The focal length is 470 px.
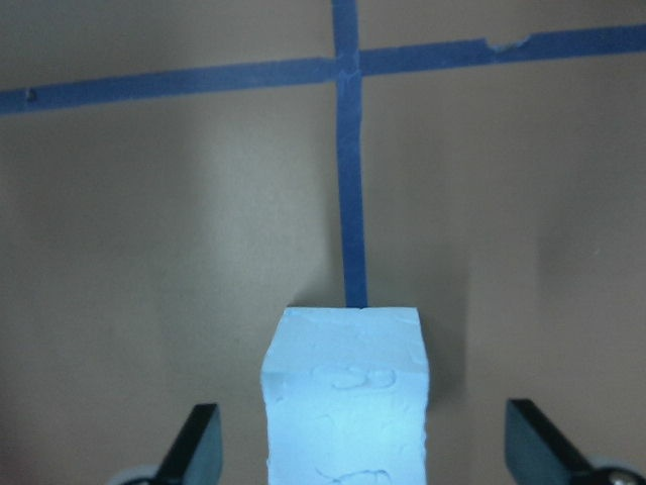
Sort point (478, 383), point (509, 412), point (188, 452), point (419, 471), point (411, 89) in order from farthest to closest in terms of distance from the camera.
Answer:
1. point (478, 383)
2. point (411, 89)
3. point (419, 471)
4. point (509, 412)
5. point (188, 452)

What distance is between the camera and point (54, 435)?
252mm

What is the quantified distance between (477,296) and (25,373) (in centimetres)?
23.0

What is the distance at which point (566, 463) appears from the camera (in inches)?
4.32

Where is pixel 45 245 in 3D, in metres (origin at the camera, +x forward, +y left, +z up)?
(0.223, 0.133, -0.001)

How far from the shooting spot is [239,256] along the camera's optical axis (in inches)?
8.47

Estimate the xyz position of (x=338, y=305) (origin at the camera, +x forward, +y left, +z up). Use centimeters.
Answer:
(21.7, -0.6, -2.9)

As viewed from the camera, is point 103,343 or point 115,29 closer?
point 115,29

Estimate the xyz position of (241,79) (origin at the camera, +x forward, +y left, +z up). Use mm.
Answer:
(195, 35, 68)

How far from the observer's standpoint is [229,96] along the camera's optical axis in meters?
0.197

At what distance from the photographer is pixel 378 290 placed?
0.699ft

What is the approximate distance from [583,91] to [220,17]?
5.79 inches

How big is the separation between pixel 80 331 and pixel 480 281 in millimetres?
194

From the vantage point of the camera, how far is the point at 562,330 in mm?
210

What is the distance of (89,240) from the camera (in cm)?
22.0

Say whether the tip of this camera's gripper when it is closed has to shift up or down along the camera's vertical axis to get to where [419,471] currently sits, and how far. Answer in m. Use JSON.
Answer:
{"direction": "down", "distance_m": 0.023}

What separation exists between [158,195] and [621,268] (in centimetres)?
20.4

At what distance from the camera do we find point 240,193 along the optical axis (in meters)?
0.207

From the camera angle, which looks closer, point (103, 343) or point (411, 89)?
point (411, 89)

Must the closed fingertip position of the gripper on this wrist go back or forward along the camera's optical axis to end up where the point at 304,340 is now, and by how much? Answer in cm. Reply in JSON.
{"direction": "forward", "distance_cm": 2.5}

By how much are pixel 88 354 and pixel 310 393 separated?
0.137m

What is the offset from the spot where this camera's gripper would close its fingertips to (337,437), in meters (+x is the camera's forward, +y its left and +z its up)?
(0.004, 0.007, -0.010)

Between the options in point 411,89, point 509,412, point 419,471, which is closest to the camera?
point 509,412

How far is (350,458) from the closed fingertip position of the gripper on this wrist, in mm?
19

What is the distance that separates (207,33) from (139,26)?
2.9 centimetres

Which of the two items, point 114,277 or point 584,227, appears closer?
point 584,227

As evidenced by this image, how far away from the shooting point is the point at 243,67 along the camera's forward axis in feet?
0.634
